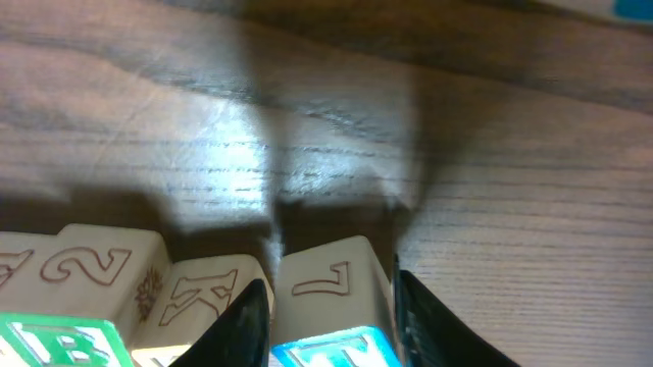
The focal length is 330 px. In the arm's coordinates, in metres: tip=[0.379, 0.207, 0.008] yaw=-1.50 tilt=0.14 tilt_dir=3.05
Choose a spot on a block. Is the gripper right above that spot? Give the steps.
Block: at (332, 326)
Going straight down, the gripper lands at: (322, 303)
Offset right in the picture ~ 0.002 m
Offset up in the picture ~ 0.006 m, ignoring height (the point only appears below the landing spot because of the viewpoint)
Picture right, in the arm's axes = (cos(yaw), sin(yaw)) = (cos(-1.50), sin(-1.50)) = (0.071, -0.997)
Picture up, in the arm's axes = (-sin(yaw), cos(yaw)) = (0.997, 0.071)
Move = offset right * picture right + offset up * picture up = 0.002 * (0.071, -0.997) + 0.006 * (0.997, 0.071) = (0.006, -0.002) m
New position = tip + move = (0.379, 0.207) + (0.006, -0.002) = (0.385, 0.205) m
Distance to move = sqrt(0.006**2 + (-0.002)**2) = 0.006 m
Lined up (within 0.02 m)? 0.006 < 0.02, so yes
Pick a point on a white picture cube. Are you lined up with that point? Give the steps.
White picture cube: at (83, 275)
Going straight down, the gripper lands at: (322, 303)
Offset right in the picture ~ -0.065 m
Offset up in the picture ~ 0.011 m
Picture right, in the arm's axes = (cos(yaw), sin(yaw)) = (cos(-1.50), sin(-1.50)) = (0.071, -0.997)
Picture up, in the arm's axes = (-sin(yaw), cos(yaw)) = (0.997, 0.071)
Move = offset right * picture right + offset up * picture up = -0.065 * (0.071, -0.997) + 0.011 * (0.997, 0.071) = (0.006, 0.066) m
New position = tip + move = (0.379, 0.207) + (0.006, 0.066) = (0.385, 0.273) m
Distance to move = sqrt(0.006**2 + 0.066**2) = 0.066 m
Lined up (within 0.02 m)? 0.066 >= 0.02, so no
